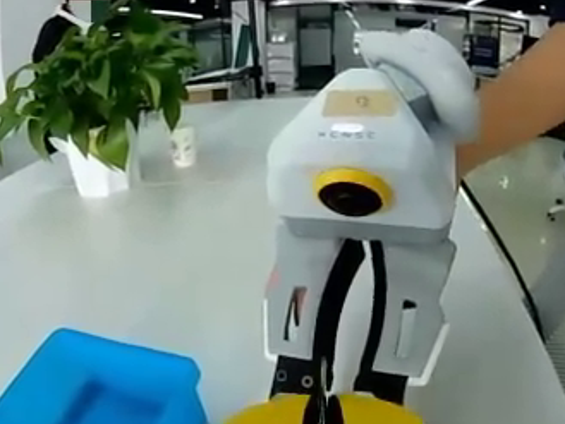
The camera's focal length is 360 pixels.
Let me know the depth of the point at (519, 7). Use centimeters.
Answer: 435.4 cm
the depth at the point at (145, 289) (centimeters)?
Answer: 34.9 cm
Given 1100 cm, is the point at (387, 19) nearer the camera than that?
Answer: Yes
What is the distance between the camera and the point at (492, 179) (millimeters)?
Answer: 2726 mm
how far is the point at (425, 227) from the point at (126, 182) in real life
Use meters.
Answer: 0.609 m
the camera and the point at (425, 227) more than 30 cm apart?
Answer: No
